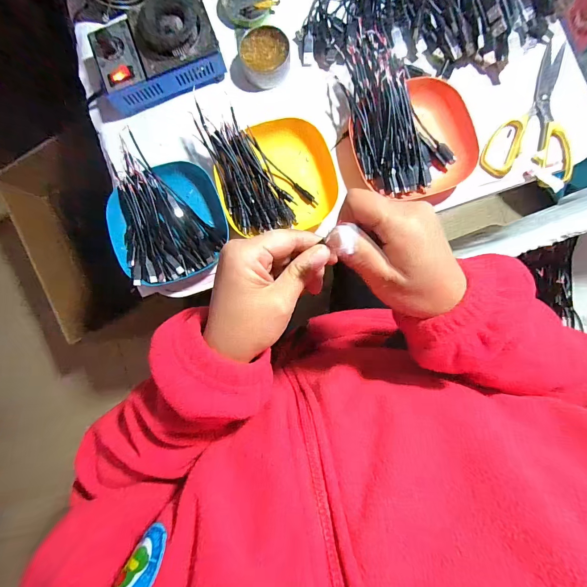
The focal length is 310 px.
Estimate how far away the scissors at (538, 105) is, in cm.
37.4
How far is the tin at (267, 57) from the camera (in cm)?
39.3
